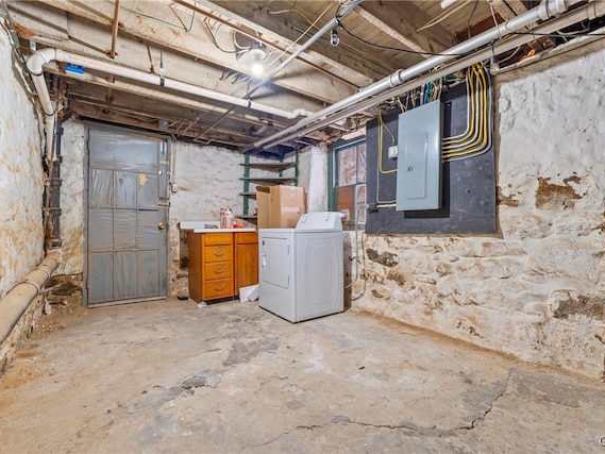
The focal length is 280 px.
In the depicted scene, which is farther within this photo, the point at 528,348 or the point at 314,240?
the point at 314,240

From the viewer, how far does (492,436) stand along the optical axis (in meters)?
1.26

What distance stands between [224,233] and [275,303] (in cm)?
114

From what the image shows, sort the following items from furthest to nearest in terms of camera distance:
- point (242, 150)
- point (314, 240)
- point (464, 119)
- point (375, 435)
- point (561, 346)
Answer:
point (242, 150) > point (314, 240) > point (464, 119) > point (561, 346) > point (375, 435)

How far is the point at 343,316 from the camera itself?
2930 mm

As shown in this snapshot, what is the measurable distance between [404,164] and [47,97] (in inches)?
120

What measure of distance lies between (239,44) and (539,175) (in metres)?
2.36

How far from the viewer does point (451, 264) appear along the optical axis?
233 centimetres

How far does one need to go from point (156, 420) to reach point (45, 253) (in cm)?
251

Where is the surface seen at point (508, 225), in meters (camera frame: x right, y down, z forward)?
(1.46, -0.01, 2.05)

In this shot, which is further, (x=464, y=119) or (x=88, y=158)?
(x=88, y=158)

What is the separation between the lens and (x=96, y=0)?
1.68m

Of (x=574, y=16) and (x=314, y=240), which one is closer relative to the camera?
(x=574, y=16)

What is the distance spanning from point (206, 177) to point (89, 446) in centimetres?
342

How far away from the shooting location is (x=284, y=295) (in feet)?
9.22

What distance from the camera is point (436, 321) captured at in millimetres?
2422

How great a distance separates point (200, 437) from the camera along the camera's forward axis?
1.22 meters

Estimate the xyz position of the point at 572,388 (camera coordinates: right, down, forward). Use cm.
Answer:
(152, 91, 163)

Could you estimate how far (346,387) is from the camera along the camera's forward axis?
1.61m

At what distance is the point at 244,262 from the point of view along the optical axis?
3.67 metres

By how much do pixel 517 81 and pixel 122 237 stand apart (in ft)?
13.6

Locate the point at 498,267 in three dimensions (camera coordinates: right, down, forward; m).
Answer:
(1.41, 0.29, 2.08)

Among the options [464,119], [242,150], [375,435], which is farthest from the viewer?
[242,150]
